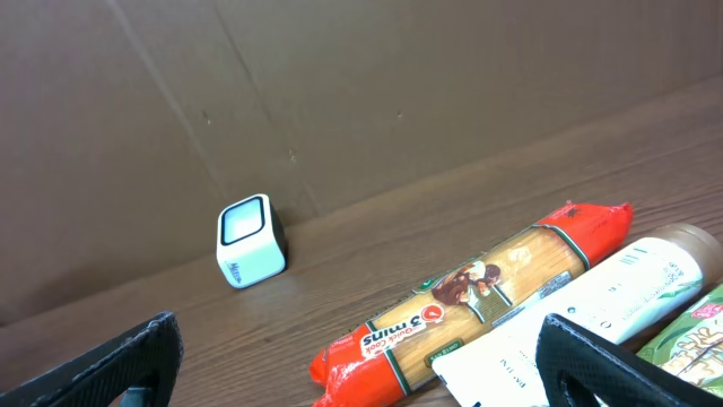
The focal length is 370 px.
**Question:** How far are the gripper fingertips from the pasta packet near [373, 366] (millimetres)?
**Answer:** My estimate: 204 millimetres.

